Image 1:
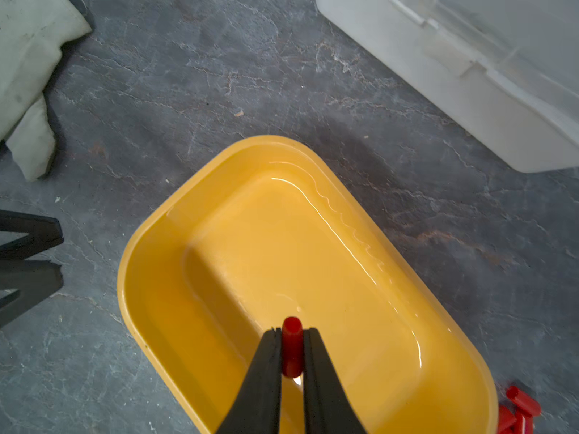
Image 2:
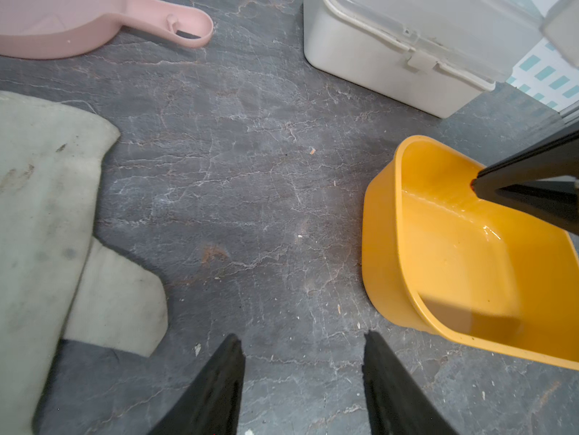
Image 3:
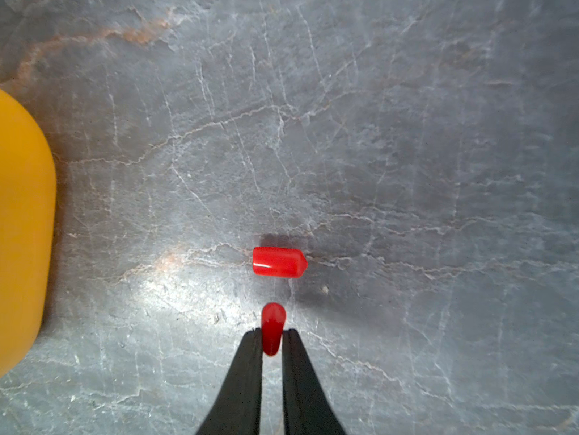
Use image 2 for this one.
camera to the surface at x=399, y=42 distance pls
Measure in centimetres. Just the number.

25.6

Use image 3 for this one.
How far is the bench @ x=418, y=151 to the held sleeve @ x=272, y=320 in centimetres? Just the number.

8.8

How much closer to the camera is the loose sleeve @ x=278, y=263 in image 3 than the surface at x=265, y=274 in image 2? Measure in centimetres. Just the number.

8.7

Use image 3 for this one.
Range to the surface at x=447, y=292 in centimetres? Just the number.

11.5

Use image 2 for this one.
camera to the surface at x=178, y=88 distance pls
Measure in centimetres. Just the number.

22.1

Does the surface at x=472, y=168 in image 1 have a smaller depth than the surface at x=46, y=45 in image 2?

No

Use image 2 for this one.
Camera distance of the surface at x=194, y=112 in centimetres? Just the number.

21.9

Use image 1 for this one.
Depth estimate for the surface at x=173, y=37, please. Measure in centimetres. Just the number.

23.2

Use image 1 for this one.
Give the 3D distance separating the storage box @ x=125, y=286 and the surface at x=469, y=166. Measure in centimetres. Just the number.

29.0

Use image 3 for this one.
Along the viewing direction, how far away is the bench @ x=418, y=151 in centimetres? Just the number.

10.6

